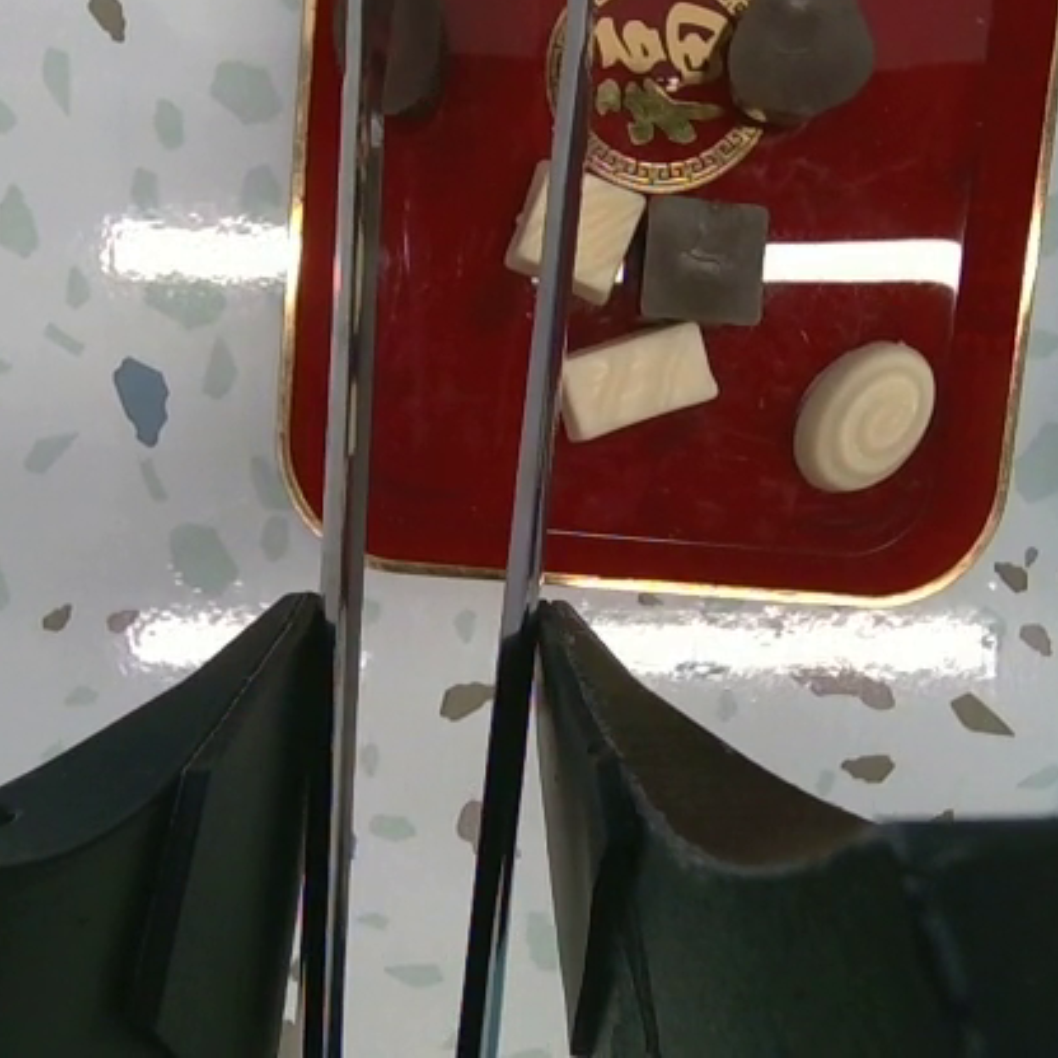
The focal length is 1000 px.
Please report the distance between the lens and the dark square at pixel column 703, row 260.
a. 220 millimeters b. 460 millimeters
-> a
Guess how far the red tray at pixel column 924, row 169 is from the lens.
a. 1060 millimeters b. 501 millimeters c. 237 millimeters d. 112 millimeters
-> c
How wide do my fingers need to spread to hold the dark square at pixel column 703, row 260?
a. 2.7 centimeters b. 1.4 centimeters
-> a
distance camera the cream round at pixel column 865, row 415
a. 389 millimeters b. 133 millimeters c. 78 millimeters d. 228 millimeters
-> d
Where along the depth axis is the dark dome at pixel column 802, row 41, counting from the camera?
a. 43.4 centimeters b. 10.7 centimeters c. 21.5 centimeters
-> c
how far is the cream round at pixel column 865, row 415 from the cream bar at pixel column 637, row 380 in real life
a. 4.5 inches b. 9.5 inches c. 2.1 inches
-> c
